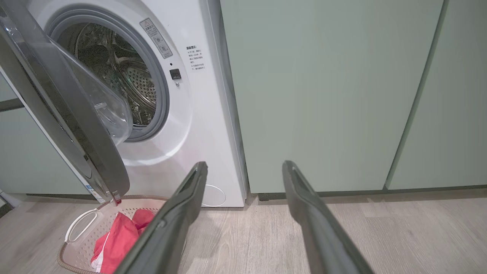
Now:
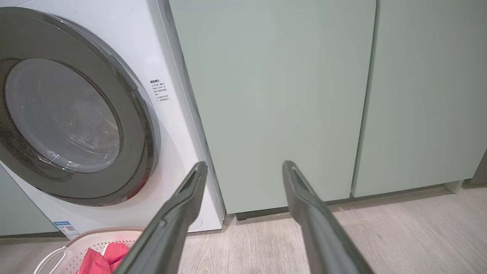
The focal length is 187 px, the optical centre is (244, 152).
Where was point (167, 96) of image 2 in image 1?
[203, 65]
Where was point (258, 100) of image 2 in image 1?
[299, 74]
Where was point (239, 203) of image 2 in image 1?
[262, 184]
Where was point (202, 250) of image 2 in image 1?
[223, 225]
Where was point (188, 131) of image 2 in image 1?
[220, 104]
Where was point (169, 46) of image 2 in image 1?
[208, 9]
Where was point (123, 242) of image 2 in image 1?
[150, 209]
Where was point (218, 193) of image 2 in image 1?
[243, 170]
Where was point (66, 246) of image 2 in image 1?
[97, 208]
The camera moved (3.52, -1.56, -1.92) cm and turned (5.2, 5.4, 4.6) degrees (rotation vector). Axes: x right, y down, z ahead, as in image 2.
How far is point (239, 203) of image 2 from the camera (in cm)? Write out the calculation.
In image 1: (262, 184)
Lens distortion: small
With the camera's turn undone = (262, 184) rotated by (-5.2, -5.4, -4.6) degrees = (248, 201)
Parallax in x = 248 − 239 = 9 px, too small to triangulate
Estimated depth ≈ 63.0 cm
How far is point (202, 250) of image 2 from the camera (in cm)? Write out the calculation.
In image 1: (223, 225)
Lens distortion: small
With the camera's turn undone = (223, 225) rotated by (-5.2, -5.4, -4.6) degrees = (211, 249)
Parallax in x = 211 − 202 = 9 px, too small to triangulate
Estimated depth ≈ 64.8 cm
